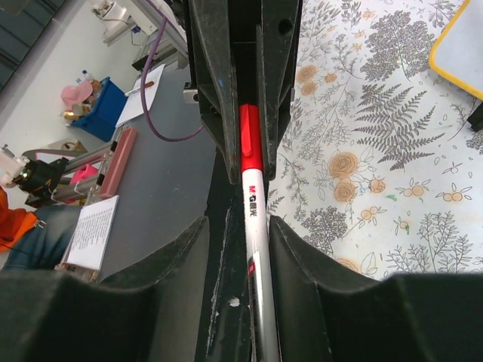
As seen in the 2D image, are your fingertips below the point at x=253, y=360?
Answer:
No.
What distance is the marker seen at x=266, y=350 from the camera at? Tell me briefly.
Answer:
Somewhere near 10.9 centimetres.
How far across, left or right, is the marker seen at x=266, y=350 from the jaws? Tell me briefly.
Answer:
Maybe 1.1 centimetres to the right.
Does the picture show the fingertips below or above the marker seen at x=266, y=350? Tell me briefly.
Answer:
In the picture, the fingertips are above the marker seen at x=266, y=350.
